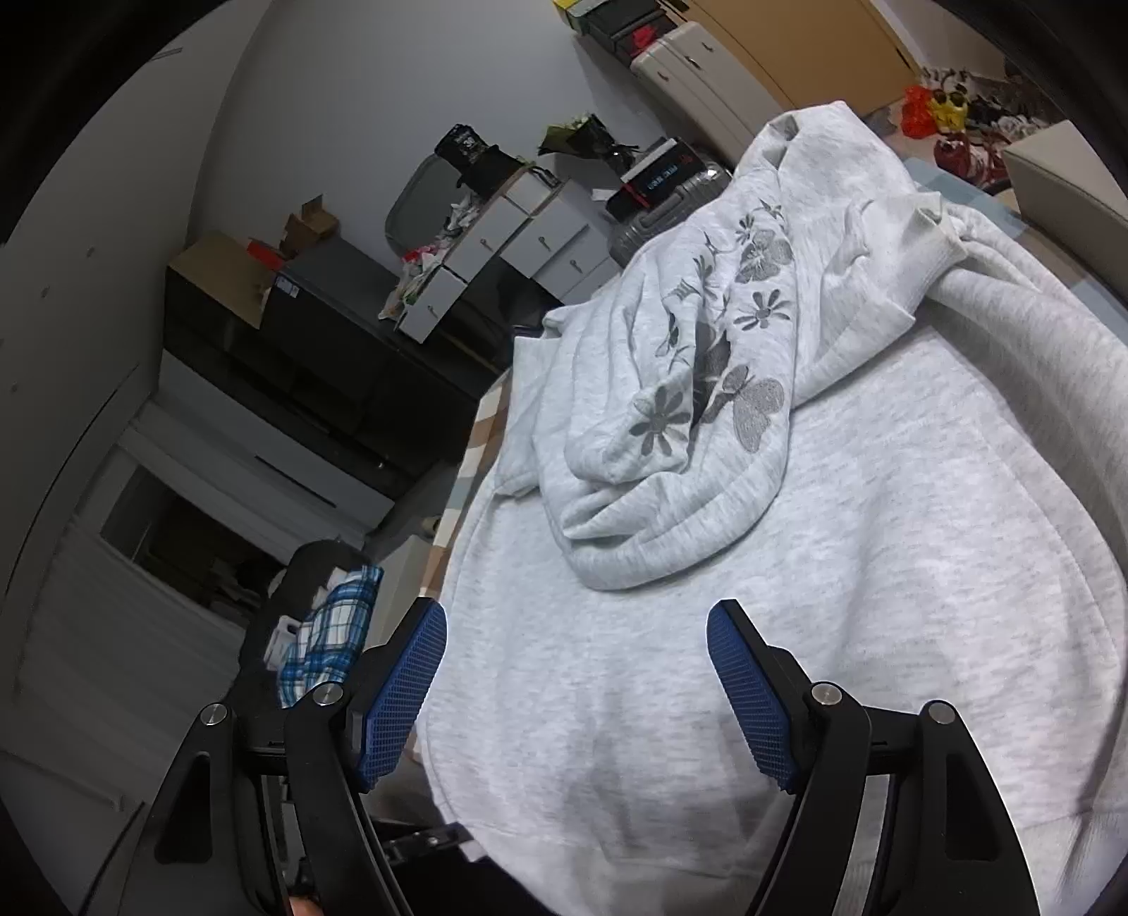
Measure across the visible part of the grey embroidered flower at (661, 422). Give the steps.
Physical span ≈ 3.1 cm
Edge pixels: (635, 436), (684, 410)
Span in pixels = sqrt((684 - 635)^2 + (436 - 410)^2) = 55 px
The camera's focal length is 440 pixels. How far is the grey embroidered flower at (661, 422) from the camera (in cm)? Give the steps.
Depth = focal length * physical span / span in pixels = 440 * 3.1 / 55 = 24.8 cm
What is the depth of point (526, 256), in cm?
147.1
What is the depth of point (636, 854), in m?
0.14
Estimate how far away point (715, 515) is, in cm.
20.4
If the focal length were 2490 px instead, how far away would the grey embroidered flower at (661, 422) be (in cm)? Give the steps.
Depth = focal length * physical span / span in pixels = 2490 * 3.1 / 55 = 140.3 cm
